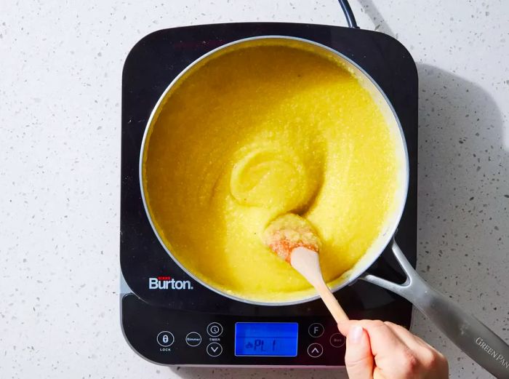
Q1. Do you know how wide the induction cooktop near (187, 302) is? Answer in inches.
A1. 11.9 in

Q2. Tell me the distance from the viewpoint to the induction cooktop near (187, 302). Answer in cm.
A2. 82.7 cm

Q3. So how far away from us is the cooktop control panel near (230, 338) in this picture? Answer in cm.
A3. 84.4 cm

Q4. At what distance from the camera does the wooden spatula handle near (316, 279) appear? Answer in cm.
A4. 76.3 cm

